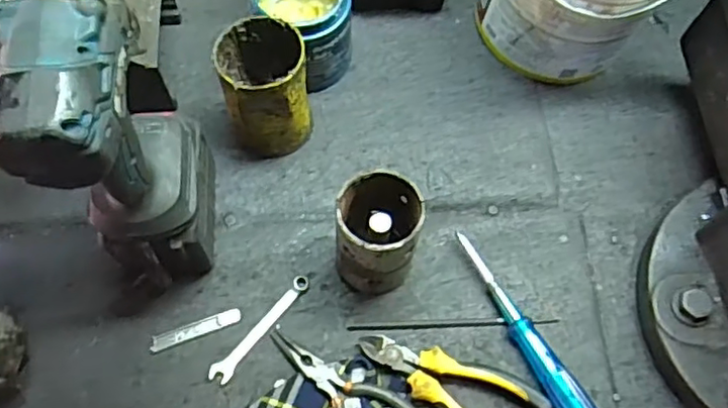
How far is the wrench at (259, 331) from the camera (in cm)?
54.4
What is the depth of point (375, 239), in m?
0.489
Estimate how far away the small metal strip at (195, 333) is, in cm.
54.7
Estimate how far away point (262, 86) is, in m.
0.544
